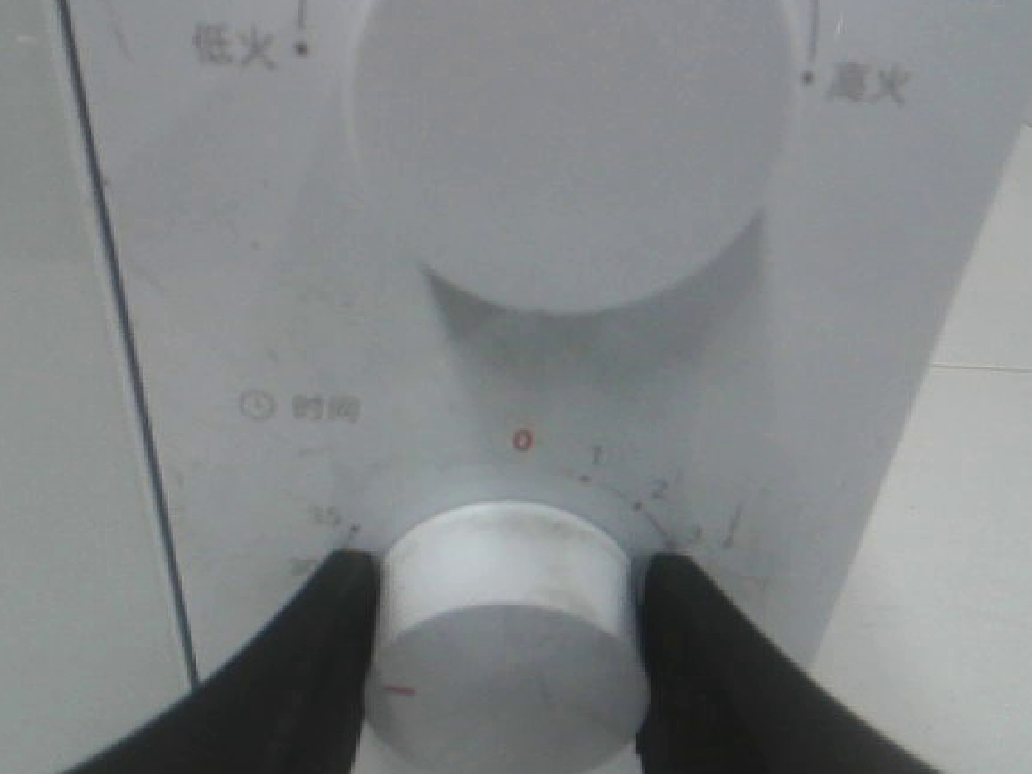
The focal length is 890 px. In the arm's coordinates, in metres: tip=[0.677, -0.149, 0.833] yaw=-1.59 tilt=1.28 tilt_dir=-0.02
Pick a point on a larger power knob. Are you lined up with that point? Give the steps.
Larger power knob: at (560, 136)
Where the gripper would land if lowered vertically: (508, 618)
Error right in the picture ~ 0.004 m
Error up in the picture ~ -0.007 m, ignoring height (the point only appears above the landing spot because of the viewpoint)
Picture right, in the arm's axes = (cos(yaw), sin(yaw)) = (cos(-1.59), sin(-1.59)) = (-0.019, -1.000)
Picture up, in the arm's axes = (-sin(yaw), cos(yaw)) = (1.000, -0.019)
Move = error right * picture right + error up * picture up = 0.004 * (-0.019, -1.000) + (-0.007) * (1.000, -0.019) = (-0.007, -0.004) m
Target = tip + move = (0.677, -0.149) + (-0.007, -0.004) = (0.670, -0.153) m
Distance to move = sqrt((-0.007)**2 + (-0.004)**2) = 0.008 m
Lined up (within 0.02 m)? 0.008 < 0.02, so yes
